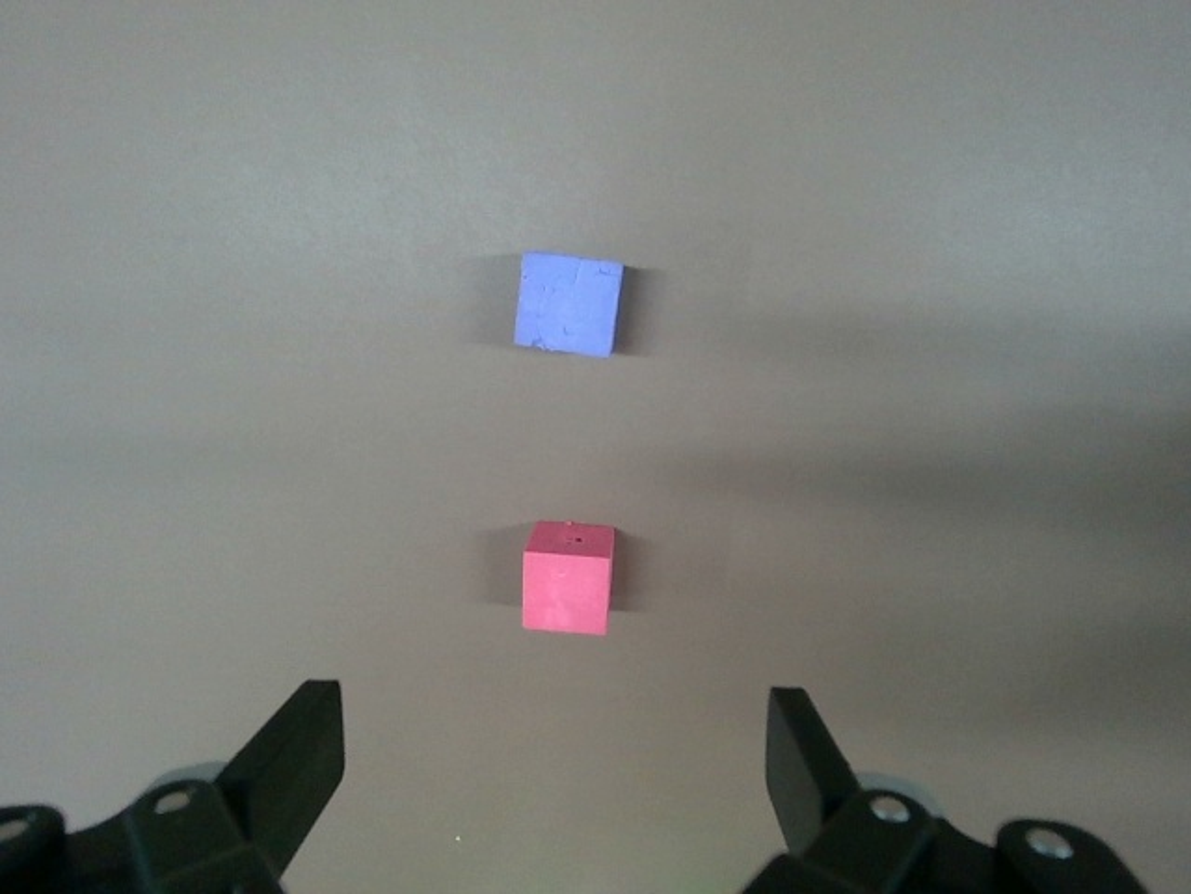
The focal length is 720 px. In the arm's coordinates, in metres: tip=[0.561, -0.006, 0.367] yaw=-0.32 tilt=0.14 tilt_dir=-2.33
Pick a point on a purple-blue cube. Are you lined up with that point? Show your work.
Purple-blue cube: at (568, 302)
Where the gripper would land: (618, 429)
Gap right in the picture ≈ -0.028 m
Gap up in the picture ≈ 0.092 m
Picture right, in the arm's axes = (cos(yaw), sin(yaw)) = (cos(-0.32), sin(-0.32)) = (0.949, -0.315)
Picture up, in the arm's axes = (-sin(yaw), cos(yaw)) = (0.315, 0.949)
Move = gap right × picture right + gap up × picture up = -0.028 × (0.949, -0.315) + 0.092 × (0.315, 0.949) = (0.002, 0.096) m
Goal = tip + move = (0.561, -0.006) + (0.002, 0.096) = (0.563, 0.090) m
Distance to move = √(0.002² + 0.096²) = 0.096 m
Lined up (within 0.02 m)? 0.096 ≥ 0.02, so no
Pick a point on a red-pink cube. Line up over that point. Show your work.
Red-pink cube: at (568, 554)
Where the gripper would land: (618, 429)
Gap right in the picture ≈ -0.033 m
Gap up in the picture ≈ -0.077 m
Picture right, in the arm's axes = (cos(yaw), sin(yaw)) = (cos(-0.32), sin(-0.32)) = (0.949, -0.315)
Picture up, in the arm's axes = (-sin(yaw), cos(yaw)) = (0.315, 0.949)
Move = gap right × picture right + gap up × picture up = -0.033 × (0.949, -0.315) + (-0.077) × (0.315, 0.949) = (-0.056, -0.063) m
Goal = tip + move = (0.561, -0.006) + (-0.056, -0.063) = (0.505, -0.069) m
Distance to move = √((-0.056)² + (-0.063)²) = 0.084 m
Lined up to begin with (within 0.02 m)? 0.084 ≥ 0.02, so no
